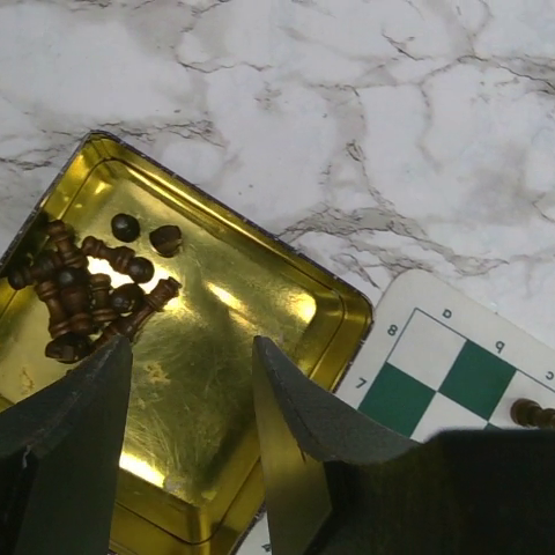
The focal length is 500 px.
- what's the side-to-side gap from the fingers to the board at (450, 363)
Measure in millimeters. Roughly is fine. Answer in JSON. Use signs: + is right.
- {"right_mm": 149}
- What lateral offset do the fingertips have to make up to be aligned with the dark brown pawn at (61, 239), in millimeters? Roughly is fine. Answer in JSON. Count right as positive.
- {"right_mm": -74}
- Sideways move to line up with the gold tin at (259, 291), please. Measure in millimeters. Roughly is fine. Answer in JSON. Positive means right.
- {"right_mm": 34}
- fingertips to the board, forward component along the gripper's axis only, in millimeters? Roughly is fine. Answer in JSON.
- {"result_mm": 73}
- How far is the gold tin in front of your fingers, counting only the gripper's forward direction, in millimeters? Roughly is fine. Answer in JSON.
- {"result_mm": 103}
